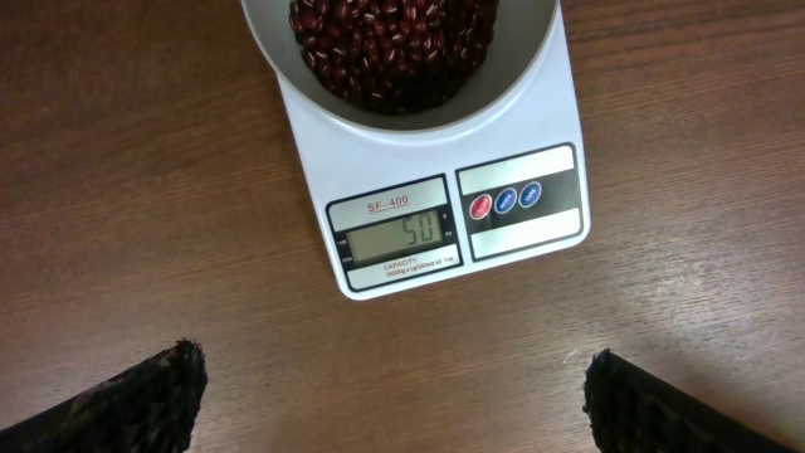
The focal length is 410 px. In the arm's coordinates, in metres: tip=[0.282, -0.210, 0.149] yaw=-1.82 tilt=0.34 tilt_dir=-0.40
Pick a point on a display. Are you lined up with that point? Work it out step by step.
Display: pixel (406, 234)
Going straight down, the gripper lands at: (388, 256)
Gap right in the picture: about 0.010 m
Gap up in the picture: about 0.013 m
Picture right, in the arm's axes = (cos(yaw), sin(yaw)) = (cos(-1.82), sin(-1.82)) = (-0.247, -0.969)
Picture up, in the arm's axes = (-sin(yaw), cos(yaw)) = (0.969, -0.247)
Move = gap right * picture right + gap up * picture up = 0.010 * (-0.247, -0.969) + 0.013 * (0.969, -0.247) = (0.010, -0.013) m
Goal = tip + move = (0.282, -0.210) + (0.010, -0.013) = (0.292, -0.223) m
Distance to move = sqrt(0.010^2 + (-0.013)^2) = 0.016 m
Lined up (within 0.02 m)? 0.016 < 0.02, so yes
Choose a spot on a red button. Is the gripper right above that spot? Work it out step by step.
Red button: pixel (482, 203)
Going straight down, the gripper lands at: (388, 256)
Gap right in the picture: about 0.053 m
Gap up in the picture: about 0.031 m
Picture right, in the arm's axes = (cos(yaw), sin(yaw)) = (cos(-1.82), sin(-1.82)) = (-0.247, -0.969)
Picture up, in the arm's axes = (-sin(yaw), cos(yaw)) = (0.969, -0.247)
Move = gap right * picture right + gap up * picture up = 0.053 * (-0.247, -0.969) + 0.031 * (0.969, -0.247) = (0.017, -0.059) m
Goal = tip + move = (0.282, -0.210) + (0.017, -0.059) = (0.299, -0.269) m
Distance to move = sqrt(0.017^2 + (-0.059)^2) = 0.061 m
Lined up (within 0.02 m)? 0.061 >= 0.02, so no
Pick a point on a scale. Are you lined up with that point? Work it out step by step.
Scale: pixel (448, 188)
Going straight down, the gripper lands at: (388, 256)
Gap right in the picture: about 0.032 m
Gap up in the picture: about 0.039 m
Picture right, in the arm's axes = (cos(yaw), sin(yaw)) = (cos(-1.82), sin(-1.82)) = (-0.247, -0.969)
Picture up, in the arm's axes = (-sin(yaw), cos(yaw)) = (0.969, -0.247)
Move = gap right * picture right + gap up * picture up = 0.032 * (-0.247, -0.969) + 0.039 * (0.969, -0.247) = (0.030, -0.041) m
Goal = tip + move = (0.282, -0.210) + (0.030, -0.041) = (0.312, -0.251) m
Distance to move = sqrt(0.030^2 + (-0.041)^2) = 0.051 m
Lined up (within 0.02 m)? 0.051 >= 0.02, so no
